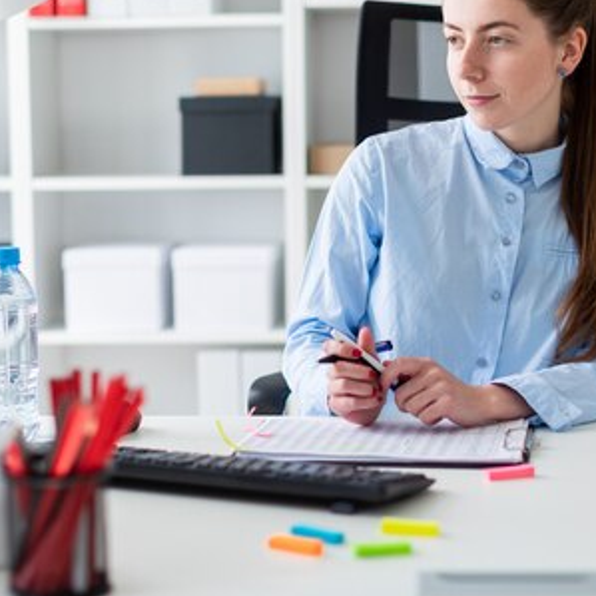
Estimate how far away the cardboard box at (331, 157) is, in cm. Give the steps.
Edge pixels: (309, 150), (352, 150)
Actual span ~ 9.4 cm
Span in the image = 352 - 309 = 43 px
Focal length ~ 1430 px
Depth = focal length * actual span / span in the image = 1430 * 9.4 / 43 = 312.6 cm
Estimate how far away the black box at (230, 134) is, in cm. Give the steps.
Edge pixels: (181, 134), (282, 135)
Actual span ~ 21.8 cm
Span in the image = sqrt((282 - 181)**2 + (135 - 134)**2) = 101 px
Depth = focal length * actual span / span in the image = 1430 * 21.8 / 101 = 308.7 cm
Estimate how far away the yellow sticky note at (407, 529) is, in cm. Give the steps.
Edge pixels: (380, 526), (441, 530)
Actual span ~ 5.0 cm
Span in the image = sqrt((441 - 380)**2 + (530 - 526)**2) = 61 px
Depth = focal length * actual span / span in the image = 1430 * 5.0 / 61 = 117.2 cm
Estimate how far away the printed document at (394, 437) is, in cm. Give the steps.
Edge pixels: (218, 433), (529, 439)
Actual span ~ 31.8 cm
Span in the image = sqrt((529 - 218)**2 + (439 - 433)**2) = 311 px
Depth = focal length * actual span / span in the image = 1430 * 31.8 / 311 = 146.2 cm
